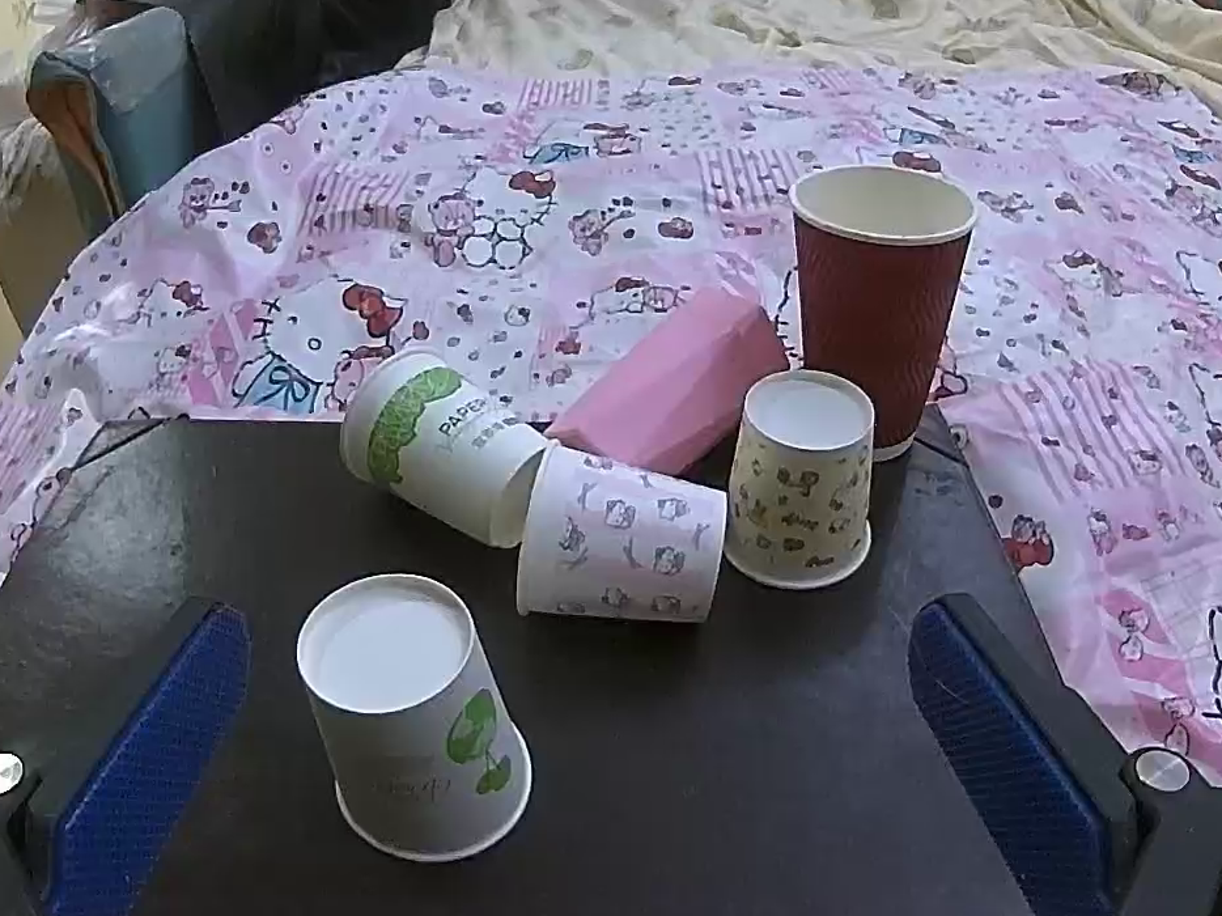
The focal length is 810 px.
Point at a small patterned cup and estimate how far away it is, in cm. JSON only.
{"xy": [801, 482], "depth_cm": 29.8}
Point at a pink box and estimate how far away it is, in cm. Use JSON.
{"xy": [677, 386], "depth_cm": 35.7}
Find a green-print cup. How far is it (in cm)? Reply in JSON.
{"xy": [440, 446], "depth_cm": 33.3}
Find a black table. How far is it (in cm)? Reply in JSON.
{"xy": [716, 915], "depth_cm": 20.9}
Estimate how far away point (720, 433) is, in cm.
37.0
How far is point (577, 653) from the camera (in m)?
0.302
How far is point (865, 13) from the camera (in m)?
1.138
